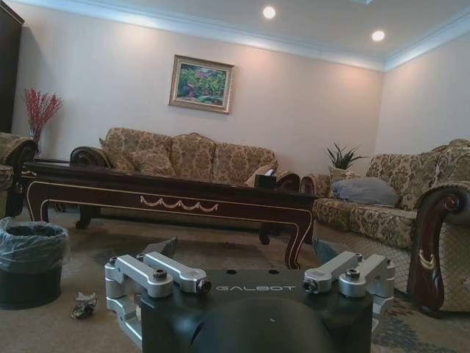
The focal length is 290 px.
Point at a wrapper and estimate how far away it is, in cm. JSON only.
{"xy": [83, 305], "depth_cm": 98.5}
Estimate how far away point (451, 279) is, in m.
1.28
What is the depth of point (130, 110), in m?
3.44
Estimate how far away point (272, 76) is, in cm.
369.8
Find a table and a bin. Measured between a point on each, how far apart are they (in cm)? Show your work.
Table: pixel (162, 195), depth ≈ 159.9 cm
Bin: pixel (29, 261), depth ≈ 98.3 cm
Gap in the image plane ≈ 36.8 cm
Depth gap = 159.9 - 98.3 = 61.6 cm
Straight-line distance = sqrt(gap in the image plane^2 + depth gap^2) = sqrt(36.8^2 + 61.6^2) = 71.8 cm
